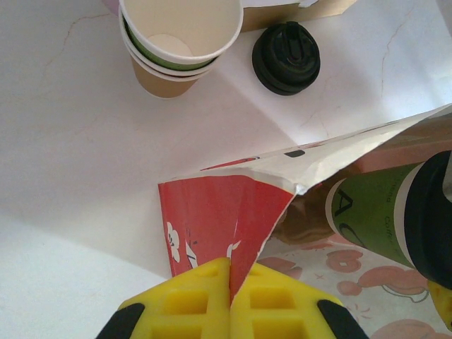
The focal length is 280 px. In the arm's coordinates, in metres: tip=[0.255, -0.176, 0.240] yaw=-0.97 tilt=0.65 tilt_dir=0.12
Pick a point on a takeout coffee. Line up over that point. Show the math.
Takeout coffee: at (367, 212)
Spot straight below the gripper: (163, 225)
Gap right in the image ~ 0.127 m
Gap up in the image ~ 0.014 m
Image right, in the arm's axes = (cos(yaw), sin(yaw)) = (cos(-0.97), sin(-0.97)) = (0.565, -0.825)
Image up, in the arm's axes = (-sin(yaw), cos(yaw)) = (0.825, 0.565)
Move = gap right * image right + gap up * image up = 0.127 * (0.565, -0.825) + 0.014 * (0.825, 0.565) = (0.083, -0.097) m
Target = tip + move = (0.255, -0.176) + (0.083, -0.097) = (0.338, -0.273) m
Distance to move = sqrt(0.083**2 + (-0.097)**2) = 0.128 m
Already lined up (within 0.02 m)? 0.128 >= 0.02, so no
